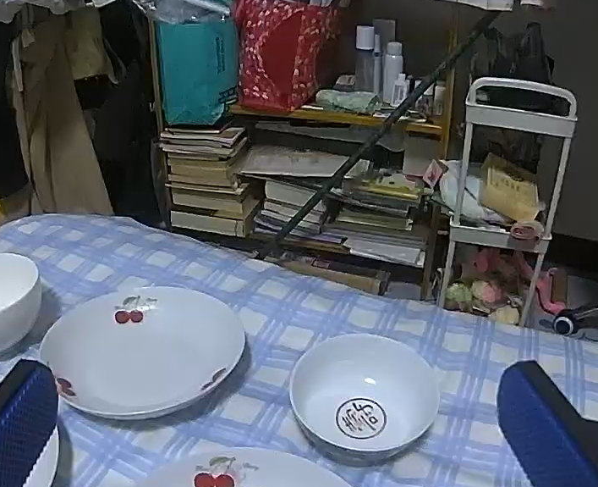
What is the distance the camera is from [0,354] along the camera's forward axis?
44.8cm

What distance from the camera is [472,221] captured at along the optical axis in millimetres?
931

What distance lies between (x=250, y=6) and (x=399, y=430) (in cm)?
92.8

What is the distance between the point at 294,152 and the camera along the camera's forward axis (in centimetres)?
122.2

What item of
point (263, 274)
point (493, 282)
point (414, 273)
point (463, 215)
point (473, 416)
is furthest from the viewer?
point (414, 273)

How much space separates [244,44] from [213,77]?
0.328 feet

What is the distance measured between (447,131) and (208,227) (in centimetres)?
62.6

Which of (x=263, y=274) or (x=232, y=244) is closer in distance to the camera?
(x=263, y=274)

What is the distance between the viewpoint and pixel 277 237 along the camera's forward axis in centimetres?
117.3

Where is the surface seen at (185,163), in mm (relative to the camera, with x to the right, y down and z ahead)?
(-274, -191, 1233)

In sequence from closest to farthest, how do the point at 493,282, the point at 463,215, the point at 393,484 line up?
1. the point at 393,484
2. the point at 463,215
3. the point at 493,282

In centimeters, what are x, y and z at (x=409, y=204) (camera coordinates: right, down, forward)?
(24.9, -8.6, 115.1)

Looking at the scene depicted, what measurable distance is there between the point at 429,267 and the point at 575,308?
0.370 metres

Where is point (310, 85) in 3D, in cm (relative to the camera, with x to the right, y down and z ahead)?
(2.7, -34.4, 111.0)

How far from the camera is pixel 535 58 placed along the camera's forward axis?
29.77 inches

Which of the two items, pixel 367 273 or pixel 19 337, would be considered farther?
pixel 367 273

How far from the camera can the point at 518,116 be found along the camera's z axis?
2.604 feet

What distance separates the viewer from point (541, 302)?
3.875 feet

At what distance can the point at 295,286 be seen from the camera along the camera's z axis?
57.0cm

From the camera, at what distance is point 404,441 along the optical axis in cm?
35.6

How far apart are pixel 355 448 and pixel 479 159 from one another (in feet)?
2.851

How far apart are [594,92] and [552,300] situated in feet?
1.740

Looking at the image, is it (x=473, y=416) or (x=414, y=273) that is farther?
(x=414, y=273)
